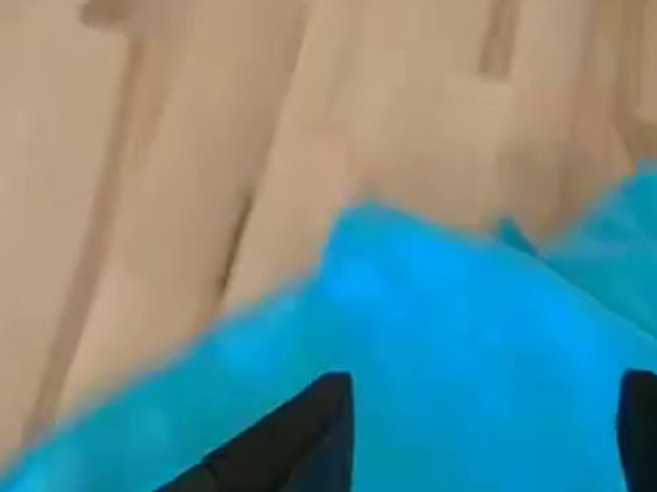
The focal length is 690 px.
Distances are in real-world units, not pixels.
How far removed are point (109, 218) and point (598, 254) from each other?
0.182m

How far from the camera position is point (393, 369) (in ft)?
0.744

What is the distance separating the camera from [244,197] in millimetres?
272

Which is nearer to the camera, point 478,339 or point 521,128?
point 478,339

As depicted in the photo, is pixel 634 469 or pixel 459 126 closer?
pixel 634 469

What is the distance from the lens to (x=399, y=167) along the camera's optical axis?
0.922 feet

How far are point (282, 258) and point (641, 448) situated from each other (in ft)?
0.603

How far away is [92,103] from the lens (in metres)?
0.286

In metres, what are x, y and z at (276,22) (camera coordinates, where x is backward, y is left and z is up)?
(-0.310, 0.021, 0.096)

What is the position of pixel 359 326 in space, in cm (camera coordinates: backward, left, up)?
(-23.4, -1.1, -2.8)

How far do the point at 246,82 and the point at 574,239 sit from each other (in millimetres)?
148

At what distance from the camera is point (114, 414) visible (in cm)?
23.3

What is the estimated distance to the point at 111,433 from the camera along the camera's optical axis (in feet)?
0.757

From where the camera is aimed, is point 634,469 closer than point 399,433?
Yes

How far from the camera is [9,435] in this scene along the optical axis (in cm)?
23.3

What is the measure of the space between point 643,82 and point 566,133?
51 millimetres

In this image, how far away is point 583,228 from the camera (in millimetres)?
266

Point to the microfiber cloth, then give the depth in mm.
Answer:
[483,478], 209 mm
